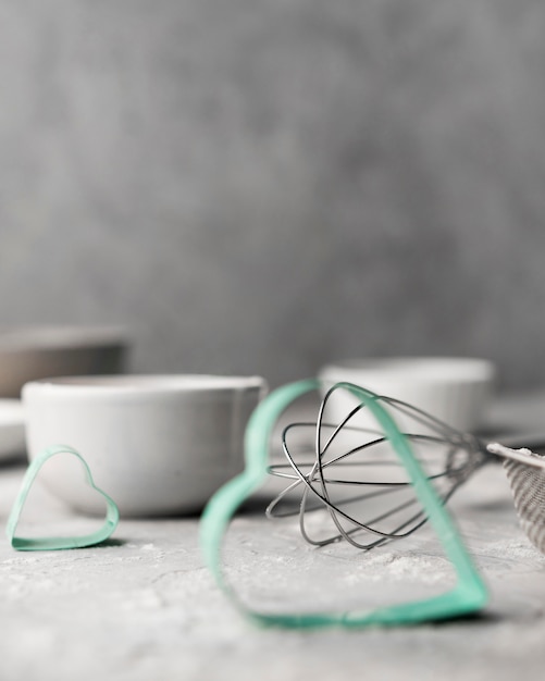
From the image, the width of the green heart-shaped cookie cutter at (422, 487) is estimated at 10.1 cm.
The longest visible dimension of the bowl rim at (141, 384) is 12.0 cm.
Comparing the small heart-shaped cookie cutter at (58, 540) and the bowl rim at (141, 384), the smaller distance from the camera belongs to the small heart-shaped cookie cutter.
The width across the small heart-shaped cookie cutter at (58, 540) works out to 4.7 cm.
